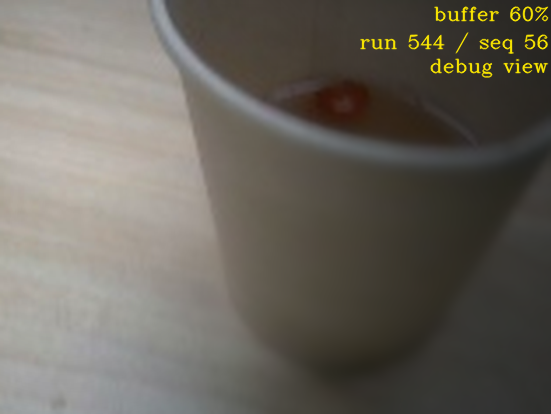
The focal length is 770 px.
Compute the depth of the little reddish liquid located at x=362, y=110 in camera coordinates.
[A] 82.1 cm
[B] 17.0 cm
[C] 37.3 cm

B

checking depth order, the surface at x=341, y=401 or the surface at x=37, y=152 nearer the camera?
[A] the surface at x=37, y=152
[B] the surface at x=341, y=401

B

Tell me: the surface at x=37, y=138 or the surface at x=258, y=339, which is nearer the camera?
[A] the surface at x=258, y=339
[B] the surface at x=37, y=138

A

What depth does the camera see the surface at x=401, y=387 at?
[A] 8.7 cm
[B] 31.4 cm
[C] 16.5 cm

C

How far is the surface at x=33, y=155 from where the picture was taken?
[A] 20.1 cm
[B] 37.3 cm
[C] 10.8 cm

A

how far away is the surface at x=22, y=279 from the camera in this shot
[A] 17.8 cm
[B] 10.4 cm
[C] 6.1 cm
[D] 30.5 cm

A

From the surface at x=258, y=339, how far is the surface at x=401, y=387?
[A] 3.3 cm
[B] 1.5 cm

A

